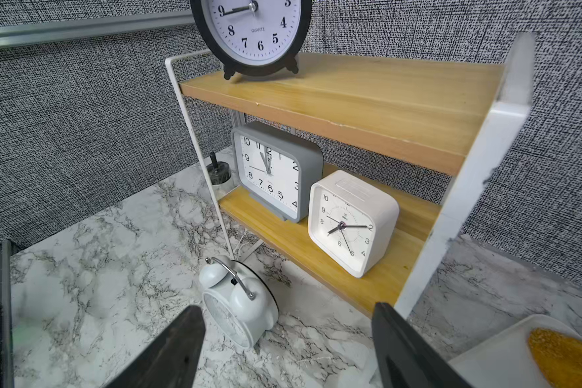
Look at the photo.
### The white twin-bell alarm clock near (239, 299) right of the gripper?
No.

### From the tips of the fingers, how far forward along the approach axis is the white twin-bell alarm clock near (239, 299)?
The white twin-bell alarm clock near (239, 299) is 13.3 cm ahead.

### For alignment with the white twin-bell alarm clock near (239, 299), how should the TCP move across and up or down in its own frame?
The in-plane displacement from the gripper axis to the white twin-bell alarm clock near (239, 299) amounts to 6.3 cm to the left and 15.2 cm down.

